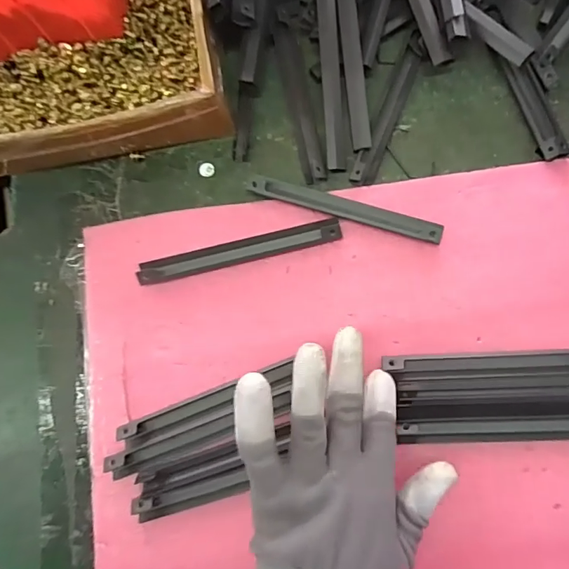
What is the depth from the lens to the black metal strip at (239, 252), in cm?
32.3
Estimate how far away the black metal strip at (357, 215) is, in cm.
32.5
